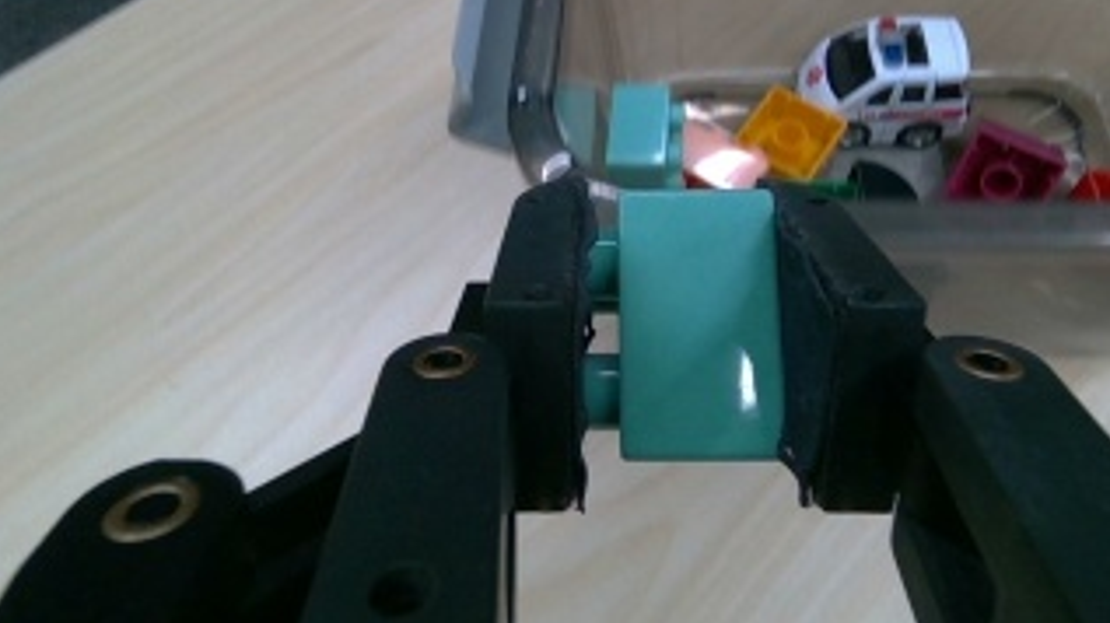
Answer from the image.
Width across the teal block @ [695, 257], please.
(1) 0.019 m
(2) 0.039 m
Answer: 1
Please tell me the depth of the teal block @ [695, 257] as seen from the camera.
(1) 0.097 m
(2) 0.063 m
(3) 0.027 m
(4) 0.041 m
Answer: 1
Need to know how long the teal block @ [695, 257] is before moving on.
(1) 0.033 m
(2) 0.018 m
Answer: 1
